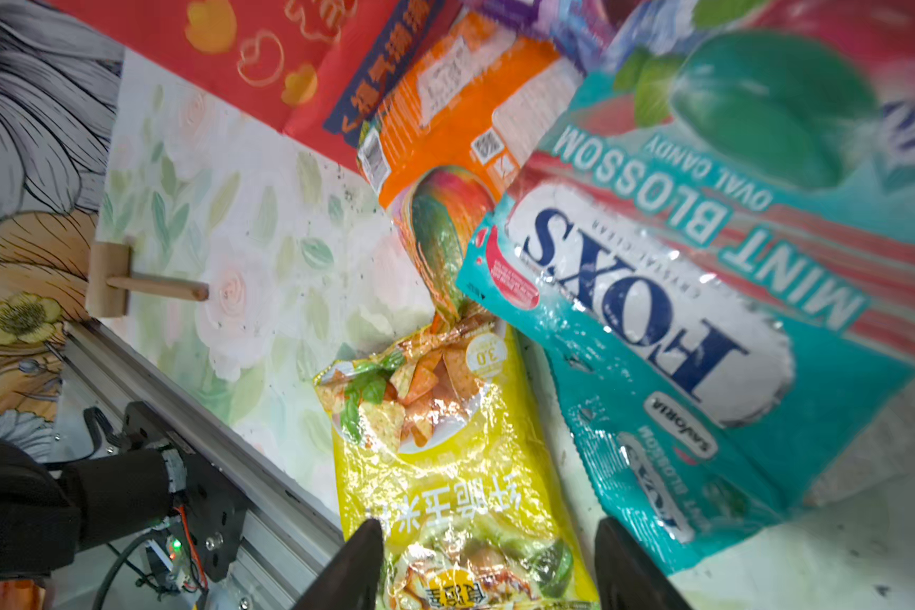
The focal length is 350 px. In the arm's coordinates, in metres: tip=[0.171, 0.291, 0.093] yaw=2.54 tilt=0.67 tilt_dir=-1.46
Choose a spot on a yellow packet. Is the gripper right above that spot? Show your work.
Yellow packet: at (444, 463)
Going straight down, the gripper lands at: (568, 451)
Error right in the picture ≈ -0.057 m
Error up in the picture ≈ -0.007 m
Picture right, in the arm's axes = (cos(yaw), sin(yaw)) = (cos(2.54), sin(2.54)) = (-0.824, 0.566)
Picture up, in the arm's axes = (-sin(yaw), cos(yaw)) = (-0.566, -0.824)
Move = error right · picture right + error up · picture up = -0.057 · (-0.824, 0.566) + (-0.007) · (-0.566, -0.824) = (0.051, -0.026) m
Goal = tip + move = (0.171, 0.291) + (0.051, -0.026) = (0.222, 0.265) m
Distance to move = √(0.051² + (-0.026)²) = 0.057 m
Lined up (within 0.02 m)? 0.057 ≥ 0.02, so no
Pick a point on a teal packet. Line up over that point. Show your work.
Teal packet: at (754, 291)
Going straight down, the gripper lands at: (568, 451)
Error right in the picture ≈ 0.064 m
Error up in the picture ≈ 0.061 m
Picture right, in the arm's axes = (cos(yaw), sin(yaw)) = (cos(2.54), sin(2.54)) = (-0.824, 0.566)
Picture up, in the arm's axes = (-sin(yaw), cos(yaw)) = (-0.566, -0.824)
Move = error right · picture right + error up · picture up = 0.064 · (-0.824, 0.566) + 0.061 · (-0.566, -0.824) = (-0.087, -0.014) m
Goal = tip + move = (0.171, 0.291) + (-0.087, -0.014) = (0.084, 0.277) m
Distance to move = √((-0.087)² + (-0.014)²) = 0.088 m
Already lined up (within 0.02 m)? 0.088 ≥ 0.02, so no
